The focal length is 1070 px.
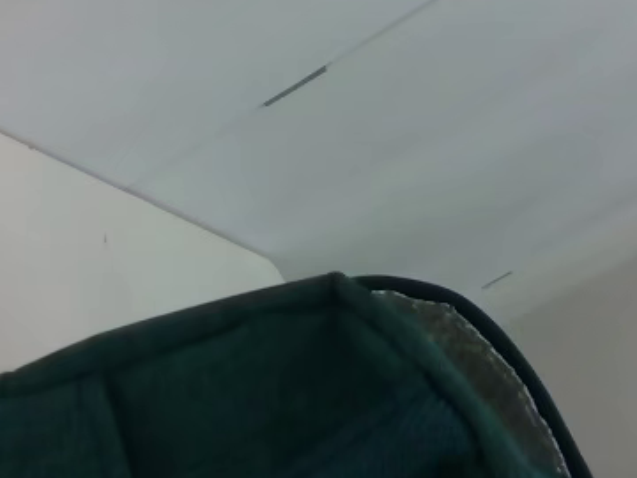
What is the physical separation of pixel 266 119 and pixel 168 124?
0.072 m

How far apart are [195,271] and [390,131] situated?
17.2 cm

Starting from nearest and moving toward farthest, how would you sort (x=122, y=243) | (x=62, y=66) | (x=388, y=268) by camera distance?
(x=62, y=66), (x=122, y=243), (x=388, y=268)

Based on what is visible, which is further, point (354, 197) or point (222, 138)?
point (354, 197)

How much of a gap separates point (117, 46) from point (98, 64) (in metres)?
0.015

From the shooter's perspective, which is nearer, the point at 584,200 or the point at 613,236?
the point at 584,200

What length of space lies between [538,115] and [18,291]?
51.3 centimetres

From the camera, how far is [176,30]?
1.742ft

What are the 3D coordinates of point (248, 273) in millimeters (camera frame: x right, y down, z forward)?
(-54, 27, 829)

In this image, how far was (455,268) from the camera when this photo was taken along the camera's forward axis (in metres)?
1.215

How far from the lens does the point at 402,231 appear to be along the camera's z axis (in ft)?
3.271

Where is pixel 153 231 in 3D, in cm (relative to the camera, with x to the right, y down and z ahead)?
(-10.5, -0.5, 68.1)

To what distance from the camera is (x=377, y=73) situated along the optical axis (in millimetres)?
673

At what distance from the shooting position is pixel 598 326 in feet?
5.513

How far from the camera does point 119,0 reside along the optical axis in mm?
490

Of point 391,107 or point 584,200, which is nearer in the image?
point 391,107

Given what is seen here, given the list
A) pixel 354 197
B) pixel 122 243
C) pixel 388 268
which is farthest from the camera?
pixel 388 268

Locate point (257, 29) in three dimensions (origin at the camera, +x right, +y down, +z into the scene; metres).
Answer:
(-0.032, -0.109, 0.562)

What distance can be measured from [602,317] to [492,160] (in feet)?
2.737

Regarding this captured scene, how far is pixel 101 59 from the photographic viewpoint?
52.5cm

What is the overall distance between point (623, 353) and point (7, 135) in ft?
4.259

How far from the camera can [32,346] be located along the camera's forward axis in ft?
1.560

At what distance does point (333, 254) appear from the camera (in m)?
0.972
